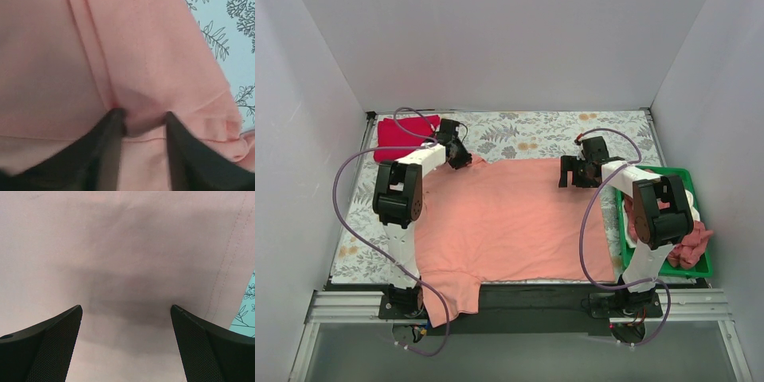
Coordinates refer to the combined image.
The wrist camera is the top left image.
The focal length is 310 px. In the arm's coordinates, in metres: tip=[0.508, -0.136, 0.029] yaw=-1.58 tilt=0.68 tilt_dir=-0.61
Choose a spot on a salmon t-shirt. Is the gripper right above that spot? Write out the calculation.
Salmon t-shirt: at (17, 6)
Going straight down, the gripper lands at: (137, 112)
Error right in the picture ~ -0.049 m
Error up in the picture ~ 0.054 m
Picture right, in the arm's axes = (cos(yaw), sin(yaw)) = (cos(-1.58), sin(-1.58)) = (-0.009, -1.000)
Picture up, in the arm's axes = (-sin(yaw), cos(yaw)) = (1.000, -0.009)
Move = error right * picture right + error up * picture up = -0.049 * (-0.009, -1.000) + 0.054 * (1.000, -0.009) = (0.054, 0.049) m
Goal = tip + move = (0.508, -0.136) + (0.054, 0.049) = (0.562, -0.087) m
Distance to move = sqrt(0.054**2 + 0.049**2) = 0.073 m
Lined up (within 0.02 m)? 0.073 >= 0.02, so no
